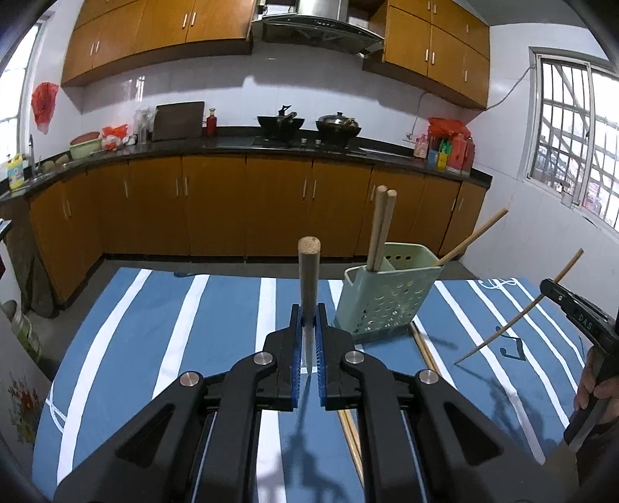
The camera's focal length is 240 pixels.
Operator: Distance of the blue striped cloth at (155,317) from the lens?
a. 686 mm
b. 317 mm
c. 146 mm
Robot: b.
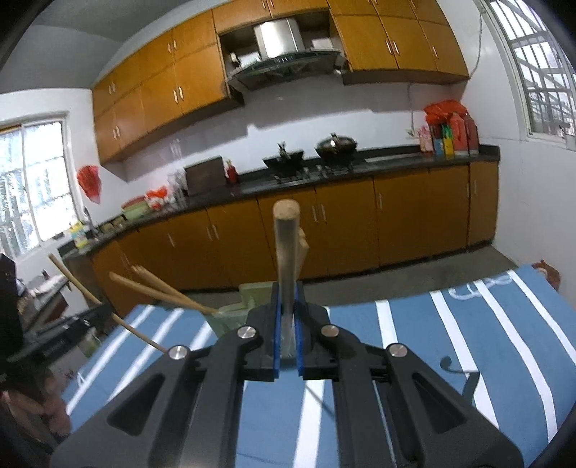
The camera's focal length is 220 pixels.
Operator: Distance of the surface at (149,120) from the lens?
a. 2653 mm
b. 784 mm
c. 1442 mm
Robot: c.
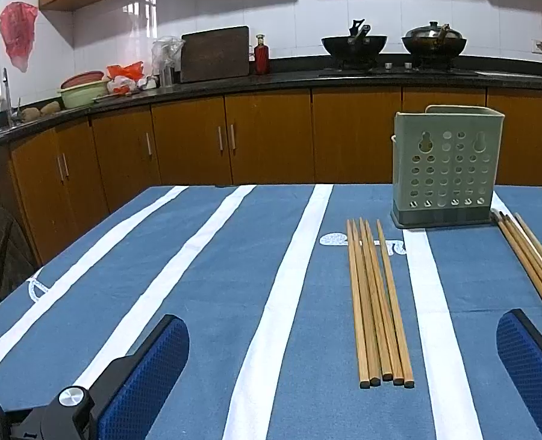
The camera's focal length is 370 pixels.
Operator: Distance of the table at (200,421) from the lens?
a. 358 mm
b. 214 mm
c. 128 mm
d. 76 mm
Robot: b.
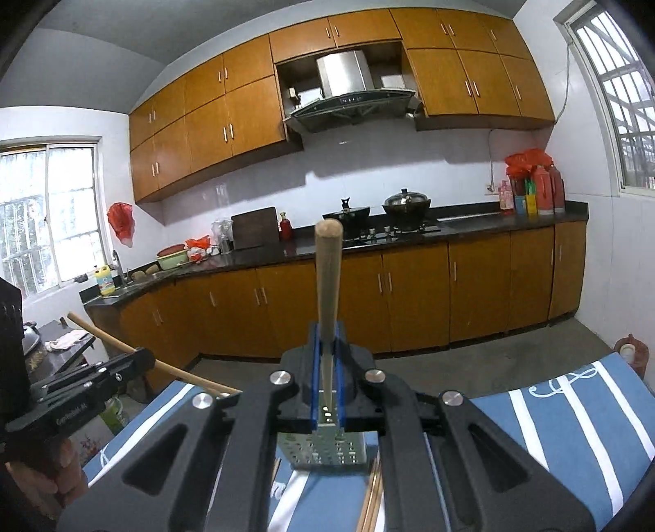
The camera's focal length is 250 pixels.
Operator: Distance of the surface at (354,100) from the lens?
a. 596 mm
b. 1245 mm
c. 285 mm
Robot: b.
